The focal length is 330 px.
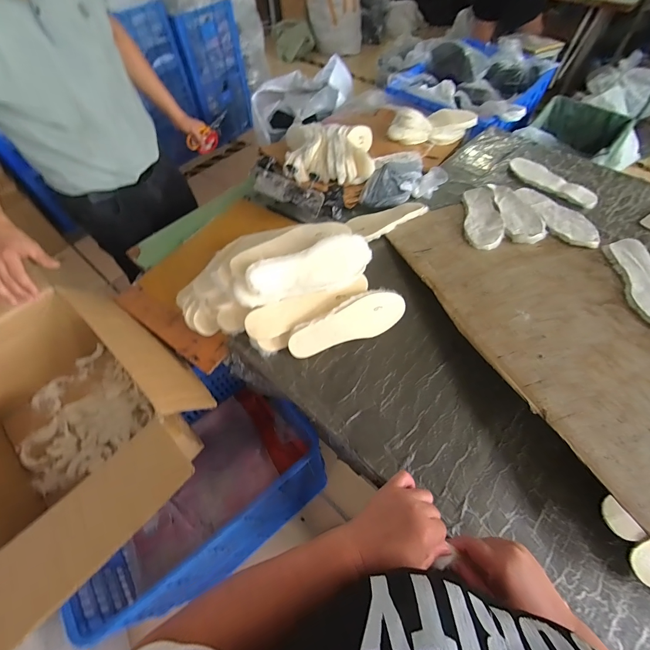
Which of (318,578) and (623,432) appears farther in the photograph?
(623,432)

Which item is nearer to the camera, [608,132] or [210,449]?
[210,449]

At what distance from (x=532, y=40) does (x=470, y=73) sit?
50.60 inches

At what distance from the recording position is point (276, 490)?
798 mm

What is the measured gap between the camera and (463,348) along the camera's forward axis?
0.72m

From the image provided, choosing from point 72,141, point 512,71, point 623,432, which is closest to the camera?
point 623,432

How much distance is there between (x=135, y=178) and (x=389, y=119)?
90.4 cm

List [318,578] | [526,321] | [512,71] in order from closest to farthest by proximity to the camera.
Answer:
[318,578], [526,321], [512,71]

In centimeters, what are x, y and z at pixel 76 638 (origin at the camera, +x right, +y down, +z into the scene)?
(-46.5, 58.7, 61.3)

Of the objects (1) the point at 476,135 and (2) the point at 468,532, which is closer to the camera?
(2) the point at 468,532

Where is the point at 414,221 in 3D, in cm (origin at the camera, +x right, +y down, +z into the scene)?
(24.4, -28.3, 89.3)

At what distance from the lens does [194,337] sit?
766mm

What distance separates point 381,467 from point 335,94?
1.39 m

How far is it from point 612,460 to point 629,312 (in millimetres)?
337

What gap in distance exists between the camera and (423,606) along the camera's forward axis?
0.25 meters

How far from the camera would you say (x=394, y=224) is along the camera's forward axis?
34.80 inches

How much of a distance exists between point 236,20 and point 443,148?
1.94 m

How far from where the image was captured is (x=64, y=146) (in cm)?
77.7

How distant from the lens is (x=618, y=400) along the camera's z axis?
0.54 m

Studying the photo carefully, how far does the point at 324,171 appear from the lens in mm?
924

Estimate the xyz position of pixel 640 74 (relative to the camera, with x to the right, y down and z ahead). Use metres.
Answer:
(1.652, -1.311, 1.714)

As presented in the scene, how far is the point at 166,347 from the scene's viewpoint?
759 millimetres

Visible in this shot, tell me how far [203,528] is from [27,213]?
1943mm
